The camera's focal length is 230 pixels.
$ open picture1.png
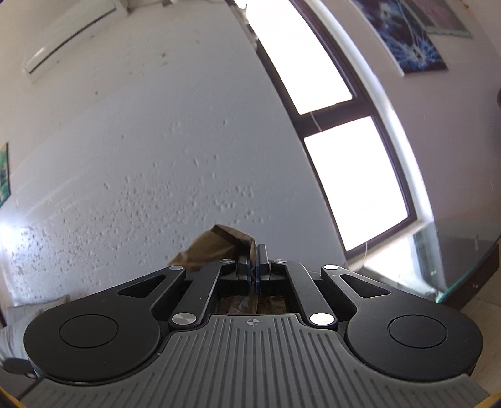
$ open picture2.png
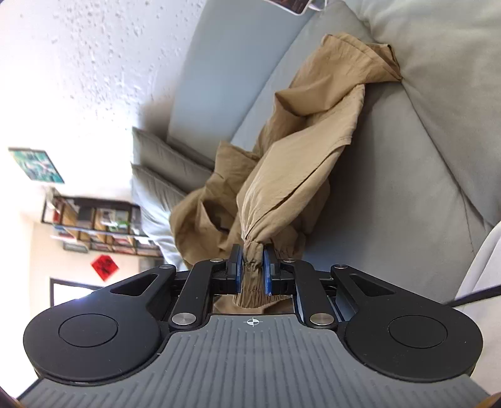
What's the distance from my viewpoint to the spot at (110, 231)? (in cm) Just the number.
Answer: 194.5
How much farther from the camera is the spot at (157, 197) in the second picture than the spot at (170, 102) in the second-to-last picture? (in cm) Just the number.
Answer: 21.7
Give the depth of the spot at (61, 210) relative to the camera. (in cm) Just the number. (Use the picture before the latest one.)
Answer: 83.5
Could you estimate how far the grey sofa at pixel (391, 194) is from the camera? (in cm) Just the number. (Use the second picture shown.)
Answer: 20.5
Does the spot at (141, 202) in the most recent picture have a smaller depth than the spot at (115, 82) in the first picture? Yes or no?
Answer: No
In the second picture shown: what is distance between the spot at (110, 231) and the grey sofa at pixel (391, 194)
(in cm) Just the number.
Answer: 234.2
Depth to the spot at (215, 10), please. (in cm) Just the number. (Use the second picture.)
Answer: 46.2
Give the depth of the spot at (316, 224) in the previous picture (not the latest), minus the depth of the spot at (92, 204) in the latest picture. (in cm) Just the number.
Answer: -90.2
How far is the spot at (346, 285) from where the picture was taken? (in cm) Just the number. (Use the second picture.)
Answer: 7.6
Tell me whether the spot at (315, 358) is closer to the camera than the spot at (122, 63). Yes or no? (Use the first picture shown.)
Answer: Yes
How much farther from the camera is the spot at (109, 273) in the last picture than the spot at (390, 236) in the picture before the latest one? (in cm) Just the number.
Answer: 175.8
